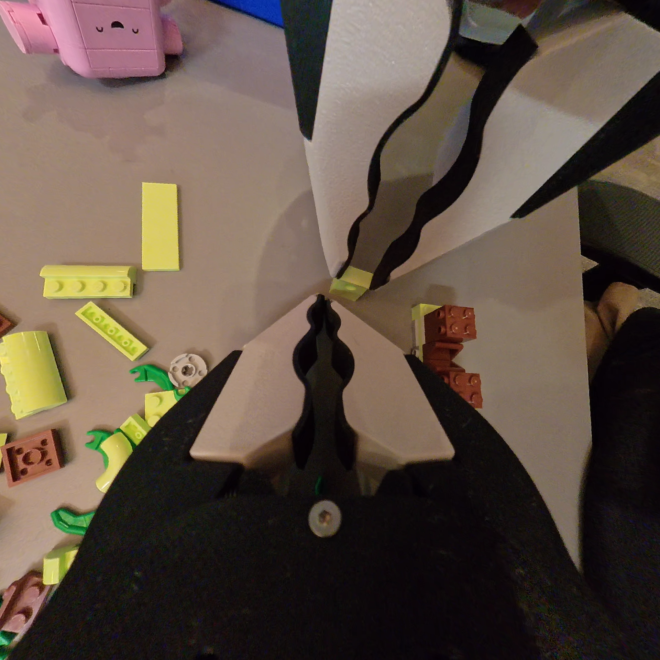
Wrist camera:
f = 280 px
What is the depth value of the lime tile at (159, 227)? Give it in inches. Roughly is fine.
5in
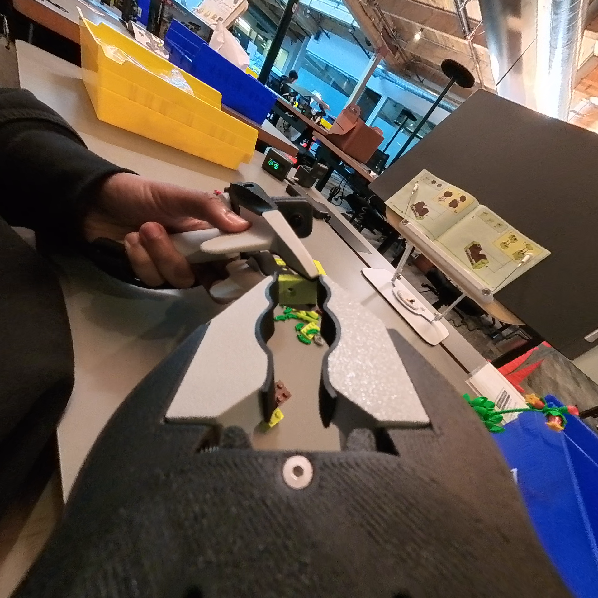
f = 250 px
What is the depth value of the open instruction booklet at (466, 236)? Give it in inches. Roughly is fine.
18in
